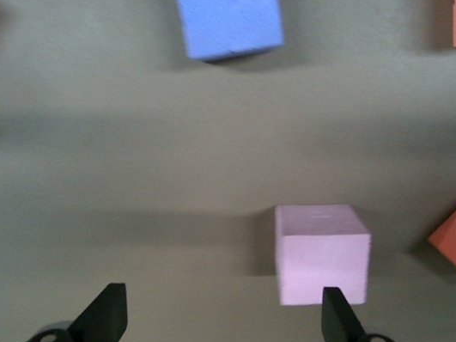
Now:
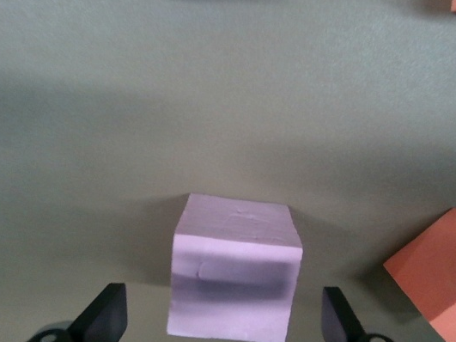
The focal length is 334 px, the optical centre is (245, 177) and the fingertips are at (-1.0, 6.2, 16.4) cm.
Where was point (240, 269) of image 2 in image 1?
[329, 254]
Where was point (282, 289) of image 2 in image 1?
[358, 264]
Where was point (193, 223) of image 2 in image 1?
[291, 227]
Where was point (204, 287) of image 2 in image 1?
[305, 270]
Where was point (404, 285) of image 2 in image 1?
[447, 252]
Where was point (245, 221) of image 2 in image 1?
[324, 220]
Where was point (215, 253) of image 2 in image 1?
[310, 245]
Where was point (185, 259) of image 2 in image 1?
[291, 253]
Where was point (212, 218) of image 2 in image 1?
[301, 221]
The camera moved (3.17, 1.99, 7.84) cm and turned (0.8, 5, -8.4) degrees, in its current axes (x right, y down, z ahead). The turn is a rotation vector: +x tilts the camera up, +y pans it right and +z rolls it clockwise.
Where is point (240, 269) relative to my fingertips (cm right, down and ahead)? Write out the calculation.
Same point in image 1: (329, 254)
Lens distortion: small
Corrected for the turn = (329, 254) rotated by (-0.8, -5, 8.4) degrees = (287, 267)
Shift in x = 287 - 240 = 47 px
Pixels from centre = 287 - 245 = 42 px
Depth = (focal length · move right - pixels from centre · move ahead) / shift = (334 · 3.17 - 42 · 7.84) / 47 = (1058.78 - 329.28) / 47 = 729.5 / 47 = 15.5 cm
Right of the camera = (x - centre x) · depth / focal length = (240 - 245) · 15.5 / 334 = -0.2 cm
Down from the camera = (y - centre y) · depth / focal length = (269 - 177) · 15.5 / 334 = 4.3 cm
Offset = (right, down, depth) - fingertips = (-0.2, 4.3, 15.5) - (-1.0, 6.2, 16.4) = (0.8, -1.9, -0.9) cm
Between the fingers? no
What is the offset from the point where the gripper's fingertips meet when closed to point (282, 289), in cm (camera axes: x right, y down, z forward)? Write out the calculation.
Same point in image 1: (358, 264)
Lens distortion: small
Corrected for the turn = (358, 264) rotated by (-0.8, -5, 8.4) degrees = (313, 280)
Shift in x = 313 - 282 = 31 px
Pixels from centre = 313 - 245 = 68 px
Depth = (focal length · move right - pixels from centre · move ahead) / shift = (334 · 3.17 - 68 · 7.84) / 31 = (1058.78 - 533.12) / 31 = 525.66 / 31 = 17.0 cm
Right of the camera = (x - centre x) · depth / focal length = (282 - 245) · 17.0 / 334 = 1.9 cm
Down from the camera = (y - centre y) · depth / focal length = (289 - 177) · 17.0 / 334 = 5.7 cm
Offset = (right, down, depth) - fingertips = (1.9, 5.7, 17.0) - (-1.0, 6.2, 16.4) = (2.9, -0.5, 0.6) cm
Between the fingers? maybe
